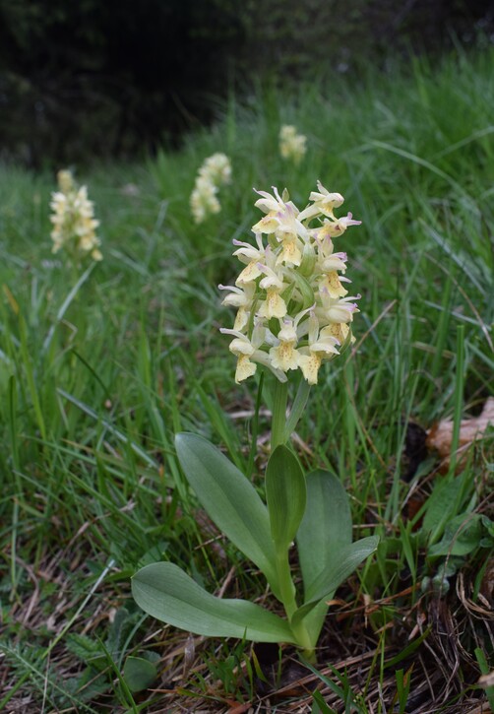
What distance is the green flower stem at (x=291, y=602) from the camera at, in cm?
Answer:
about 43.1 cm
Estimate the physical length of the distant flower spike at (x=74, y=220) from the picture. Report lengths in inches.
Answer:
about 2.7 in
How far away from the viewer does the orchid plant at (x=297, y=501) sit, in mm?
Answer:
about 409 mm
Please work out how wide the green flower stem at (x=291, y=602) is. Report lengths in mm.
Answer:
about 5 mm
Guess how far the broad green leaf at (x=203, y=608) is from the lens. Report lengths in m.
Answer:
about 0.419 m
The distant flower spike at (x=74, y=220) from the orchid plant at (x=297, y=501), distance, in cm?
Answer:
about 42.8 cm
